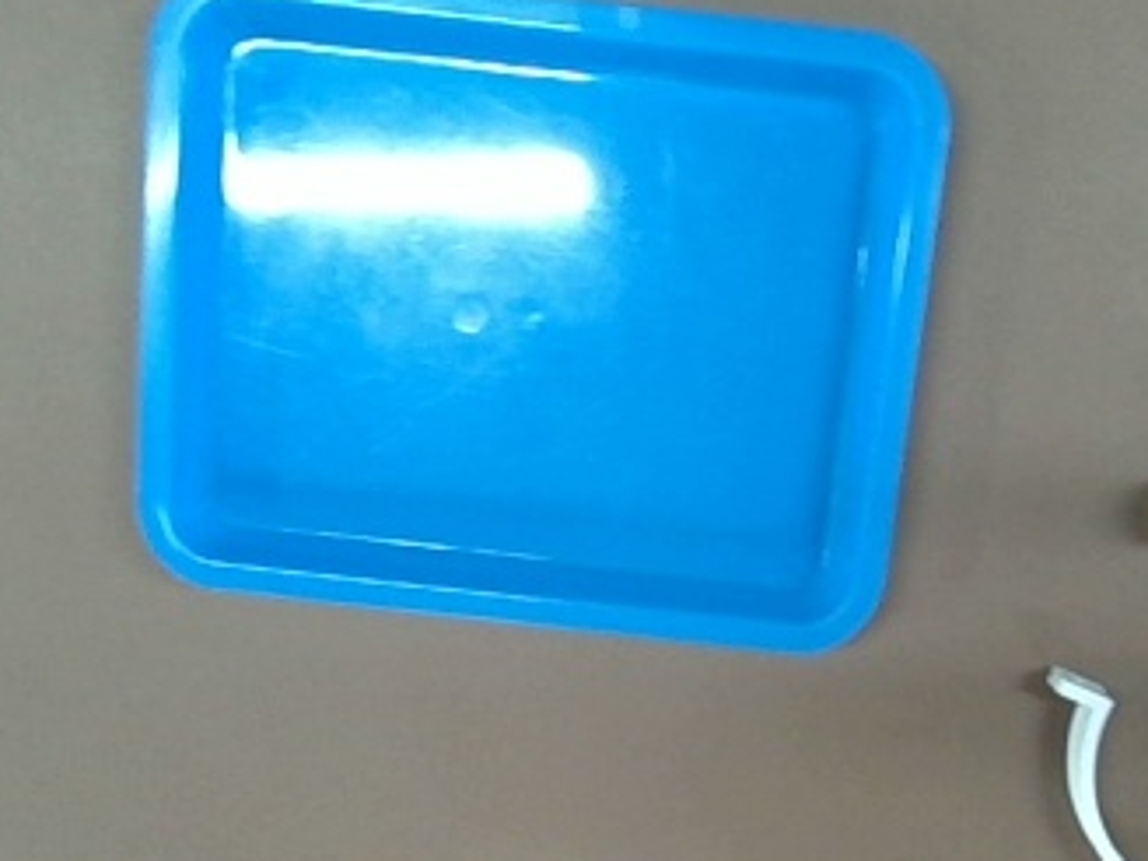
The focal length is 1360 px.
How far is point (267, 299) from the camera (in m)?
0.606
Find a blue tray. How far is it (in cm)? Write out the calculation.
Location: (540, 285)
Edge pixels: (144, 265), (913, 351)
Size in pixels = sqrt((913 - 144)^2 + (351 - 265)^2) = 774 px
Real size: about 33.2 cm
Distance from the camera = focal length * real size / size in pixels = 1360 * 33.2 / 774 = 58.3 cm
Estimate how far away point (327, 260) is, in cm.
60.2
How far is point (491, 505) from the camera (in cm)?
62.4
